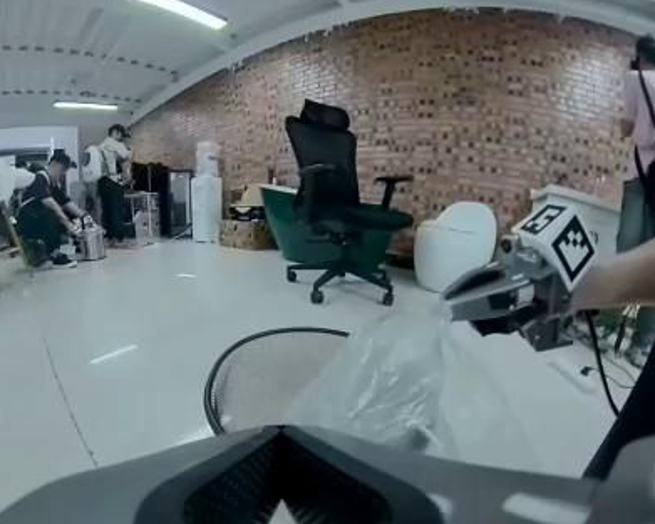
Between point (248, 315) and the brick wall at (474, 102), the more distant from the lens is the brick wall at (474, 102).
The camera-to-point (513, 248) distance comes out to 0.28 metres.
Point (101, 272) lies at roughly 1.48 metres from the camera.
